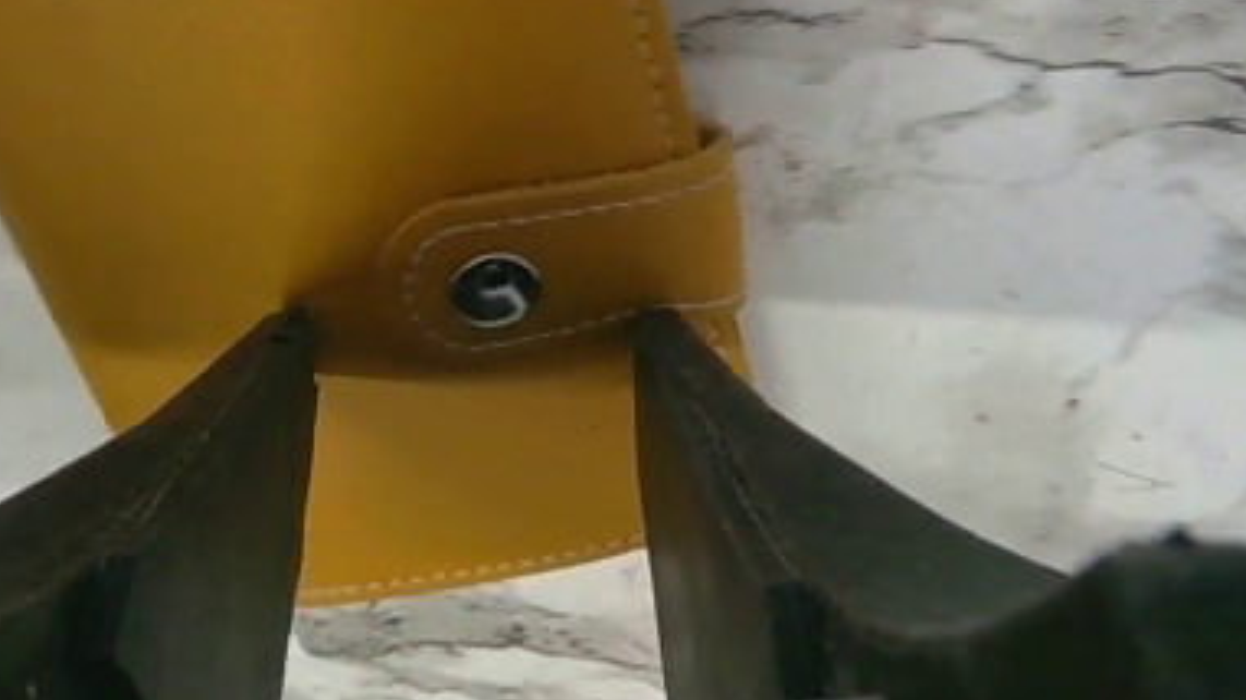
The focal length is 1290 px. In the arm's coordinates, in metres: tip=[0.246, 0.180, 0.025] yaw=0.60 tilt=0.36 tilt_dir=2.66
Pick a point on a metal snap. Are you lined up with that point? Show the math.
Metal snap: pixel (498, 286)
Where the gripper would land: (483, 341)
Offset right in the picture ~ 0.002 m
Offset up in the picture ~ 0.008 m
Picture right, in the arm's axes = (cos(yaw), sin(yaw)) = (cos(0.60), sin(0.60)) = (0.825, 0.565)
Picture up, in the arm's axes = (-sin(yaw), cos(yaw)) = (-0.565, 0.825)
Move = offset right * picture right + offset up * picture up = 0.002 * (0.825, 0.565) + 0.008 * (-0.565, 0.825) = (-0.003, 0.008) m
Target = tip + move = (0.246, 0.180) + (-0.003, 0.008) = (0.243, 0.188) m
Length of the move = sqrt((-0.003)**2 + 0.008**2) = 0.009 m
Lined up (within 0.02 m)? 0.009 < 0.02, so yes
